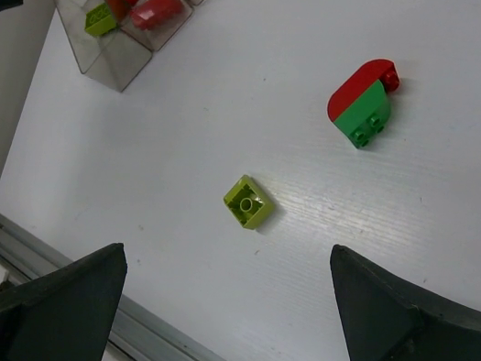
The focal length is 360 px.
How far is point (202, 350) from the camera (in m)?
0.360
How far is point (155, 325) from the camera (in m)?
0.398
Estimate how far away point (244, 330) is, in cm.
33.8
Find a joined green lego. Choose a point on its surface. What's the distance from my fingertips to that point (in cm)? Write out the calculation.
Where the fingertips would meet: at (226, 253), depth ≈ 14.9 cm
Joined green lego: at (247, 201), depth ≈ 34.1 cm
Ahead = object depth - fingertip depth = 34.1 - 14.9 = 19.2 cm
Right of the fingertips ≈ 1.3 cm
Down from the fingertips ≈ -2.5 cm
Straight-line distance = sqrt(ahead^2 + right^2 + down^2) = sqrt(19.2^2 + 1.3^2 + (-2.5)^2) = 19.4 cm
